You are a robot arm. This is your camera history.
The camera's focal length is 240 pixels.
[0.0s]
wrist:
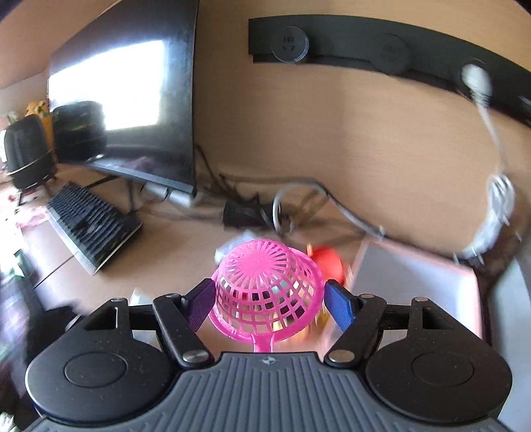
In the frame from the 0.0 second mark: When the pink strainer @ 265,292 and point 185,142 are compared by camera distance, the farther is point 185,142.
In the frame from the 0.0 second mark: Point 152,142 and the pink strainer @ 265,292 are 15 inches apart.
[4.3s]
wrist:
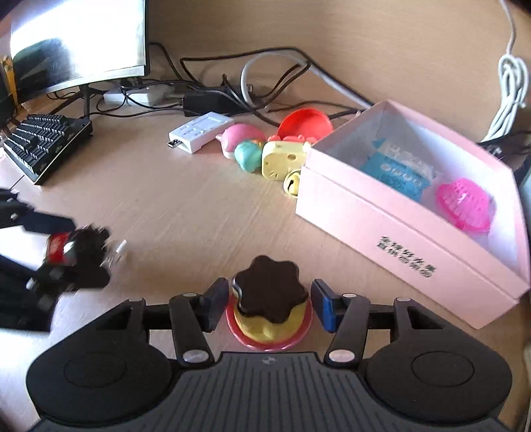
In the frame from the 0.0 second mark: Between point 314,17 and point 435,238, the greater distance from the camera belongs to point 435,238.
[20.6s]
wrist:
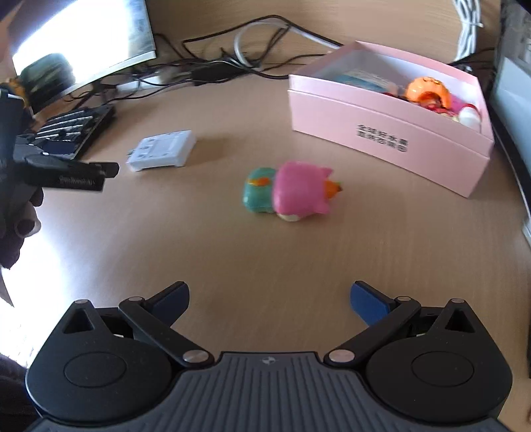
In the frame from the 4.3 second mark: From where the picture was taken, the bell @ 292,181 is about 9 inches away.
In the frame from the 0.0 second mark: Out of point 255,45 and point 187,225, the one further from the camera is point 187,225.
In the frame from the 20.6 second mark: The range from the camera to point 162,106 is 14 inches.
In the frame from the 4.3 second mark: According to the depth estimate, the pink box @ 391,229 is 6 inches from the camera.
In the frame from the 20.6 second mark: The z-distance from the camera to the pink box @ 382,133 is 8 inches.
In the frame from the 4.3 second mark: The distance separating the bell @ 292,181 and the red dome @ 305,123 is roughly 3 inches.
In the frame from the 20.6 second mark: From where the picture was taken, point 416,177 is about 8 inches away.
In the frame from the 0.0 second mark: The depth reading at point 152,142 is 15 inches.
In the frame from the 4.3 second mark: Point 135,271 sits 7 inches from the camera.
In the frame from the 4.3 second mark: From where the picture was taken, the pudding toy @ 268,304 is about 4 inches away.
